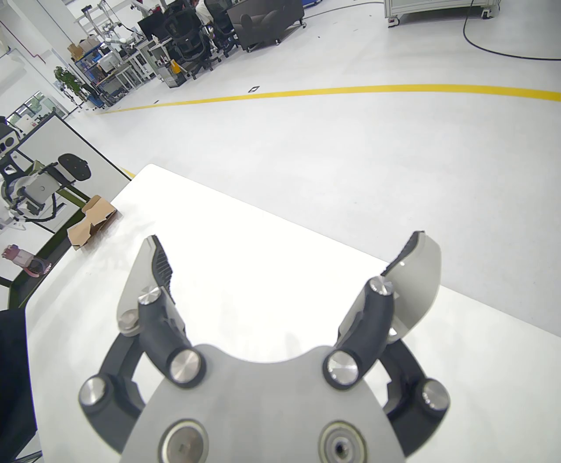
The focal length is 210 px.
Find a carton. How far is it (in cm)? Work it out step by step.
Pixel: (90, 221)
Endpoints: (70, 241), (106, 201)
Size in pixels = sqrt((106 - 70)^2 + (241 - 201)^2) = 54 px
Actual size: about 14.5 cm
Distance from the camera = focal length * actual size / size in pixels = 210 * 14.5 / 54 = 56.4 cm
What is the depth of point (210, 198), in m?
0.470
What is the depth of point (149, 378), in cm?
29.8
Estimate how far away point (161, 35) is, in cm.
218.6
